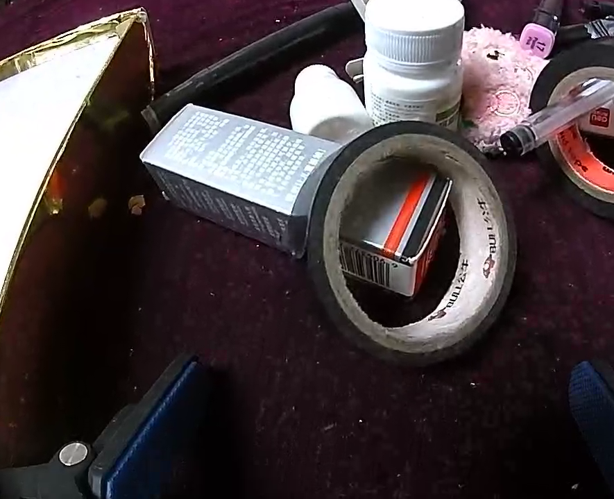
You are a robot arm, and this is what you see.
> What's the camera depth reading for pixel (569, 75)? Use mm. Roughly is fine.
The depth of pixel (569, 75) is 100 millimetres.
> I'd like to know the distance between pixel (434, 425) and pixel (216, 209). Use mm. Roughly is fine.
The distance of pixel (434, 425) from pixel (216, 209) is about 90 millimetres.
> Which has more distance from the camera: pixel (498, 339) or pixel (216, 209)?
Of pixel (216, 209) and pixel (498, 339), the one farther from the camera is pixel (216, 209).
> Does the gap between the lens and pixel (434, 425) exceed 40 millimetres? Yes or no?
yes
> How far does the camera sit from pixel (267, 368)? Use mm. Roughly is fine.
The estimated depth of pixel (267, 368) from the camera is 115 millimetres.
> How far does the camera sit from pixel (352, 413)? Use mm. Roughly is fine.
Pixel (352, 413) is at a depth of 105 millimetres.
